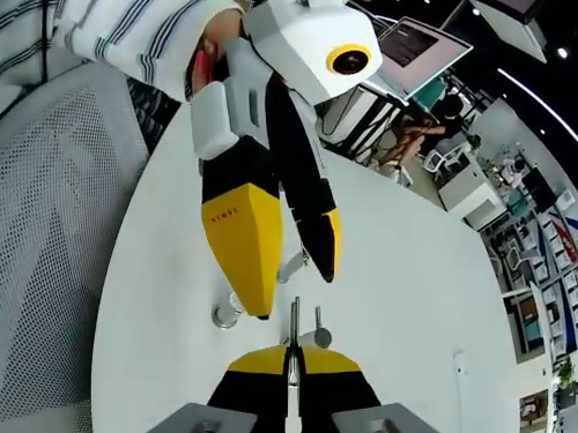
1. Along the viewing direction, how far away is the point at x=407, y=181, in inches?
91.6 in
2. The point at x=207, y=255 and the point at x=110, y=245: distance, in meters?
0.125 m
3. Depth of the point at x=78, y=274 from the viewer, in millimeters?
174 mm
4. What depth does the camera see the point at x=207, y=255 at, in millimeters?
256 mm
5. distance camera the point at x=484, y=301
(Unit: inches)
21.3 in
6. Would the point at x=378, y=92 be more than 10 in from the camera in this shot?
Yes
